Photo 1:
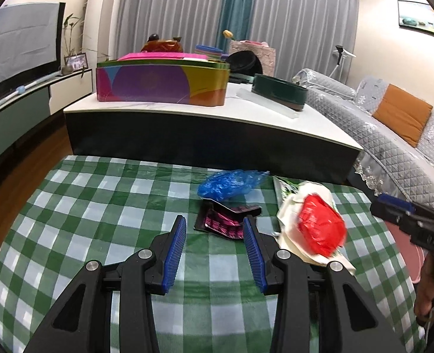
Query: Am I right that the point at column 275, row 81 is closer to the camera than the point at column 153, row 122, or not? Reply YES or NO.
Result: NO.
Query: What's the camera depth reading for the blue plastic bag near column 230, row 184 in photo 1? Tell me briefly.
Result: 9.0 in from the camera.
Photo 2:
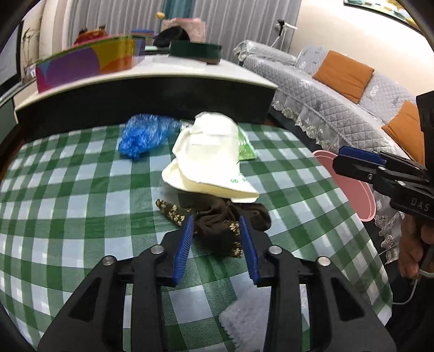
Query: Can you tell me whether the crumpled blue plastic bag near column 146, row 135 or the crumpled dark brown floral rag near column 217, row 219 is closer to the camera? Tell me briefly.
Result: Closer: the crumpled dark brown floral rag
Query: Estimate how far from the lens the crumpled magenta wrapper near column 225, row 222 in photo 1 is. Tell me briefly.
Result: Somewhere near 8.4 in.
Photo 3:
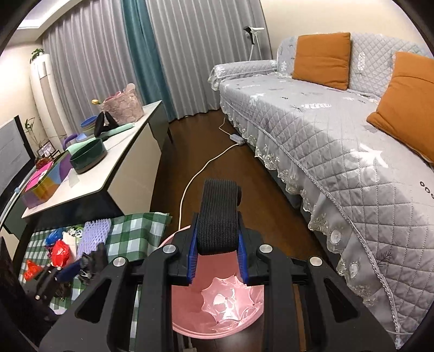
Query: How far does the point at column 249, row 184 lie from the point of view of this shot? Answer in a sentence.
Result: It's 33.4 in away.
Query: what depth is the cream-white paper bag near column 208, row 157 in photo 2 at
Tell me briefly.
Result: 8.5 in from the camera.
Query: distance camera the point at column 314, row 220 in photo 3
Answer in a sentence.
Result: Its depth is about 15.7 in.
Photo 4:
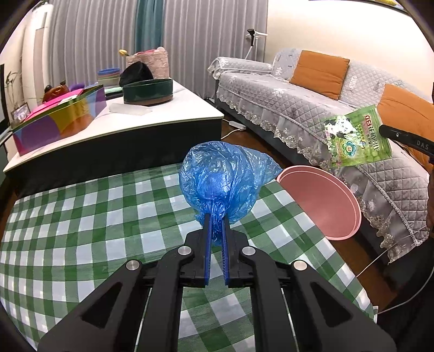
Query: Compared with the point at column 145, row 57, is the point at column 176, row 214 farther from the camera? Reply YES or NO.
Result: NO.
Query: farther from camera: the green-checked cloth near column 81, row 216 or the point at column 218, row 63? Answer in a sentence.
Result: That's the point at column 218, row 63.
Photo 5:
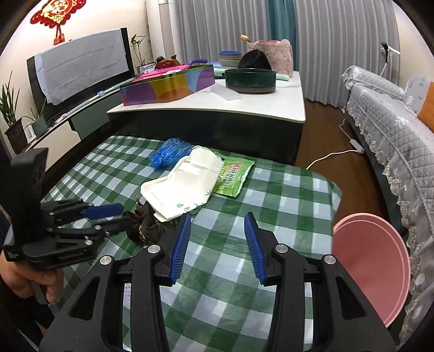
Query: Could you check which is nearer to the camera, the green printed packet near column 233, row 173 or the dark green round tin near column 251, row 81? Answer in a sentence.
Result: That's the green printed packet.
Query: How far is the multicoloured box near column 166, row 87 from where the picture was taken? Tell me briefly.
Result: 14.0 in from the camera.
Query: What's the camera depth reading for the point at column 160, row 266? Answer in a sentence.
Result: Its depth is about 2.6 in.
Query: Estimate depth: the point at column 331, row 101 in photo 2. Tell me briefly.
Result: Approximately 24.4 in.
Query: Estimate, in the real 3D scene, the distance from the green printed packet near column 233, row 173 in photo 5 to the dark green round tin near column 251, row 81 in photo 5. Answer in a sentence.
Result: It's about 9.6 in.
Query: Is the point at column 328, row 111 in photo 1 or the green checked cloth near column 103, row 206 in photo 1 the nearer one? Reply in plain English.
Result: Looks like the green checked cloth near column 103, row 206 in photo 1.
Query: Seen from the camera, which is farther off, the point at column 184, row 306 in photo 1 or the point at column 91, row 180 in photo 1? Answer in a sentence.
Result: That's the point at column 91, row 180 in photo 1.
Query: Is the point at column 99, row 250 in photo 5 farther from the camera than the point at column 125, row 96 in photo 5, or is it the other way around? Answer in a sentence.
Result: The point at column 125, row 96 in photo 5 is the farther one.
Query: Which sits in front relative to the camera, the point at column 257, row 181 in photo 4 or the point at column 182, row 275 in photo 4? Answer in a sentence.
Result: It's the point at column 182, row 275 in photo 4.
